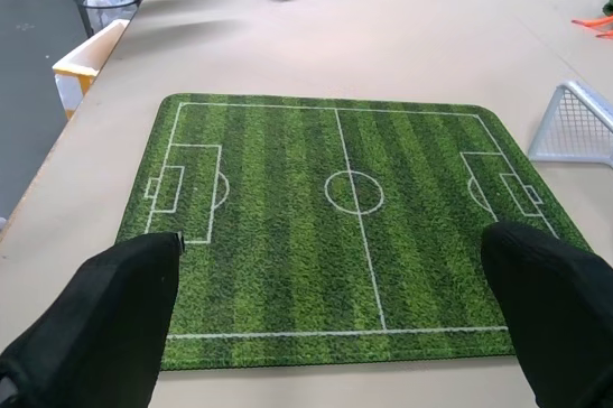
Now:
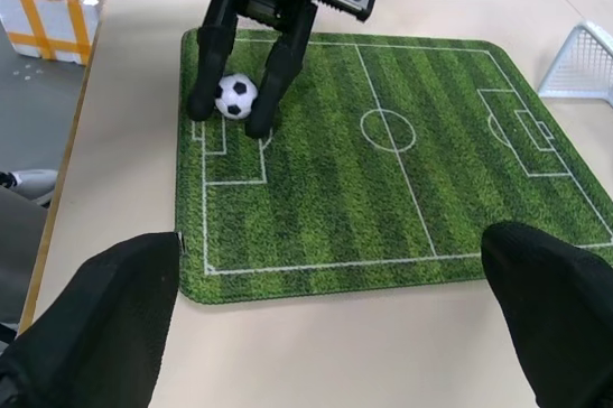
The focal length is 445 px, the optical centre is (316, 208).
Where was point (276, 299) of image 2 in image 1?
[190, 371]
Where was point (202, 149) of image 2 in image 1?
[151, 207]
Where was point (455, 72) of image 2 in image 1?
[438, 135]
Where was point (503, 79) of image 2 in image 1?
[491, 142]
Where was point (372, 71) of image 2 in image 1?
[348, 133]
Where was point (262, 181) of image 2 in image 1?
[206, 241]
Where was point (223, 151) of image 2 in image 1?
[172, 210]
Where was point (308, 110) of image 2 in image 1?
[272, 170]
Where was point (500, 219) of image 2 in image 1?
[469, 289]
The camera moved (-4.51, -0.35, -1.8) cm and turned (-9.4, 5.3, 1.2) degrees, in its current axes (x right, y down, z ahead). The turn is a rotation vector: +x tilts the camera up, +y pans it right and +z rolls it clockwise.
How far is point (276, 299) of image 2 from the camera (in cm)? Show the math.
Match in image 1: (190, 371)
Lens distortion: small
With the camera's turn undone = (190, 371) rotated by (9.4, -5.3, -1.2) degrees = (154, 299)
Parallax in x = 154 - 276 = -122 px
Pixels from centre = 154 - 316 = -162 px
Depth = (focal length × move right - pixels from centre × move ahead) / parallax = (445 × (-4.51) - (-162) × (-1.8)) / (-122) = (-2006.95 - 291.6) / (-122) = -2298.55 / (-122) = 18.8 cm
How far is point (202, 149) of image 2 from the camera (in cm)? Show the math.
Match in image 1: (151, 207)
Lens distortion: small
With the camera's turn undone = (151, 207) rotated by (9.4, -5.3, -1.2) degrees = (99, 136)
Parallax in x = 99 - 202 = -103 px
Pixels from centre = 99 - 316 = -217 px
Depth = (focal length × move right - pixels from centre × move ahead) / parallax = (445 × (-4.51) - (-217) × (-1.8)) / (-103) = (-2006.95 - 390.6) / (-103) = -2397.55 / (-103) = 23.3 cm
